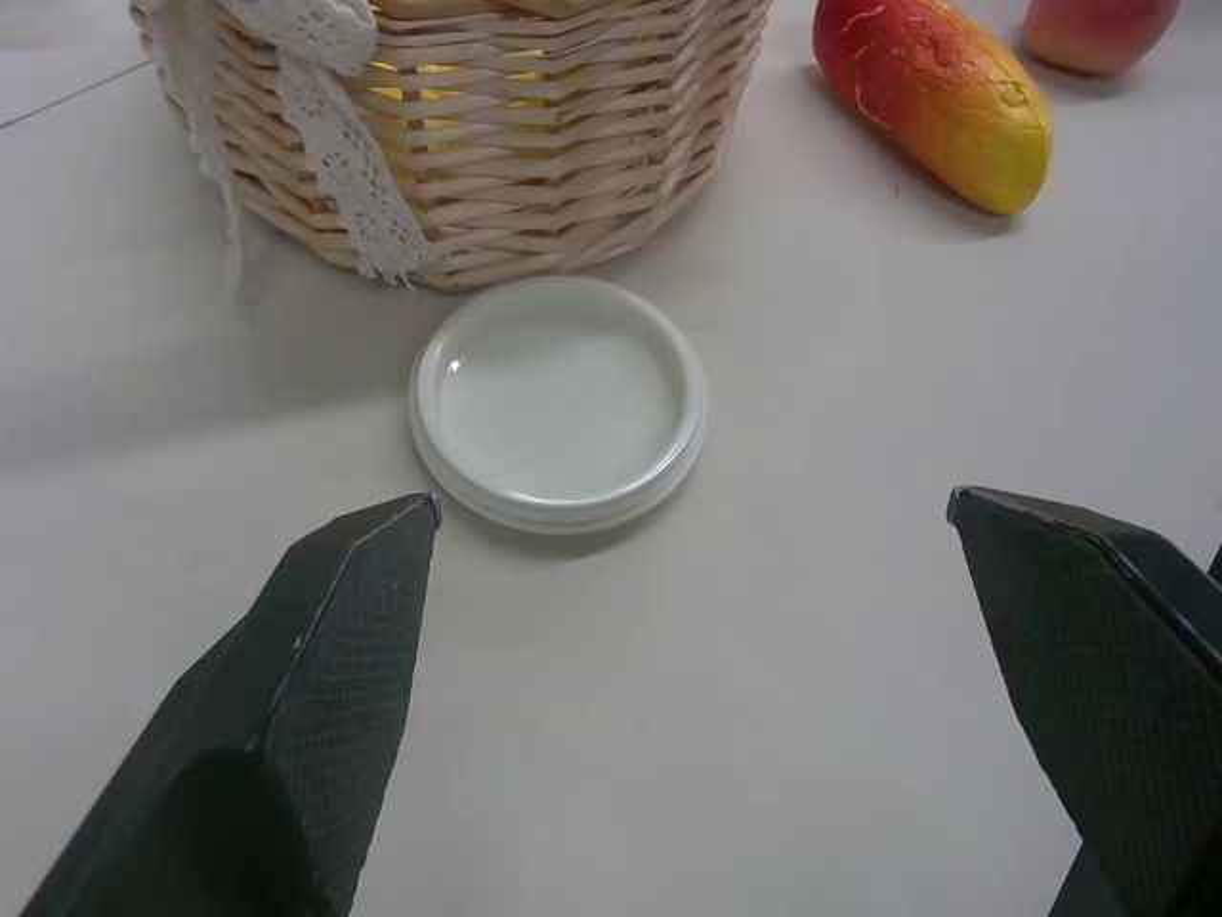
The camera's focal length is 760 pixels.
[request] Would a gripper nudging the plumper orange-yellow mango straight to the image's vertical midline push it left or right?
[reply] left
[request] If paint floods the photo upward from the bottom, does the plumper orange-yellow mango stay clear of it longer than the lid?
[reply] yes
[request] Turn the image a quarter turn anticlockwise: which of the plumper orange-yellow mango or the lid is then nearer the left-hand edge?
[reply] the plumper orange-yellow mango
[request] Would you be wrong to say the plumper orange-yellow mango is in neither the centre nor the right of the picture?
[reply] yes
